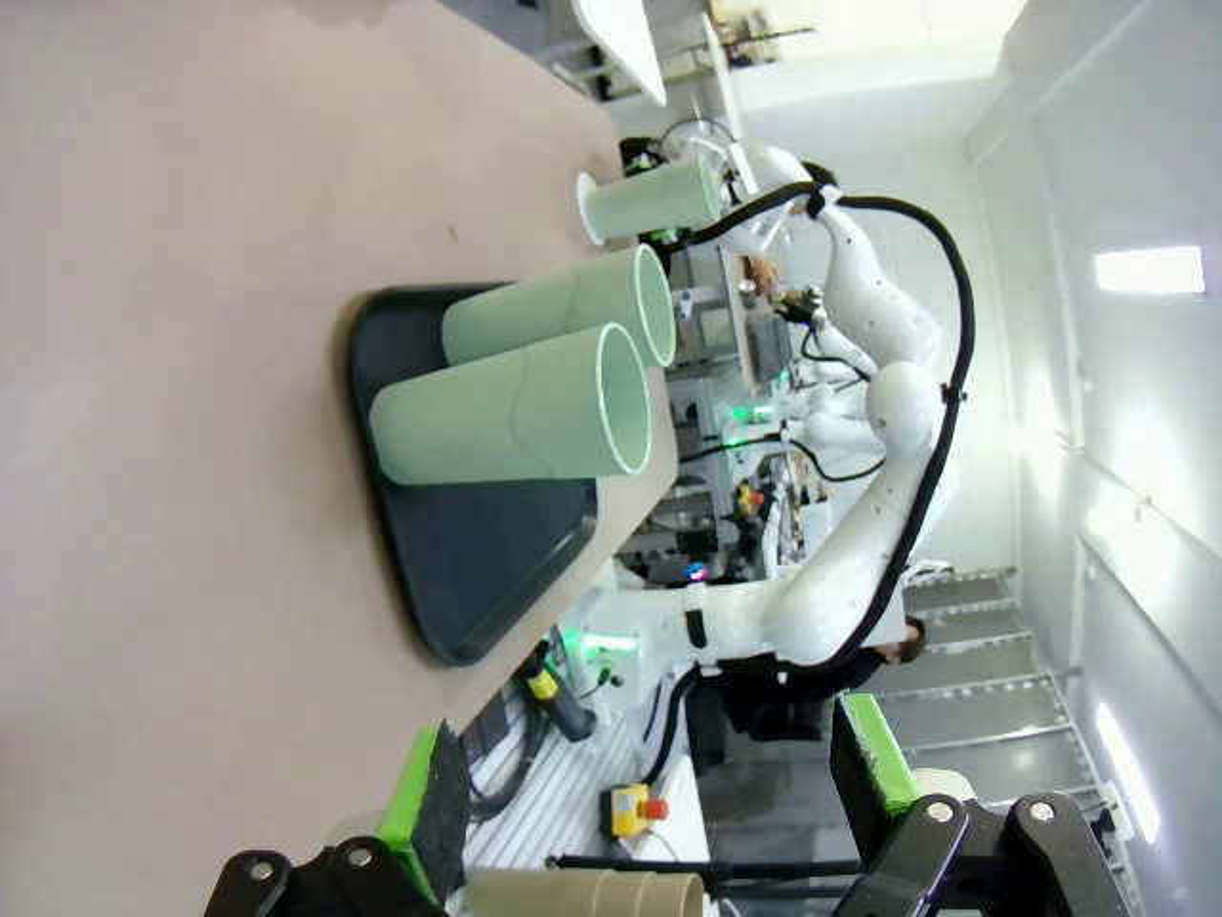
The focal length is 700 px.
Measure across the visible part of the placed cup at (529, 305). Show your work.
Actual size: about 16.5 cm
Edges: (451, 305), (671, 305)
Apparent size = 671 - 451 = 220 px
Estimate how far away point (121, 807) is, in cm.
21.5
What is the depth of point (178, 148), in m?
0.28
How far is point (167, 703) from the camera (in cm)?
25.2
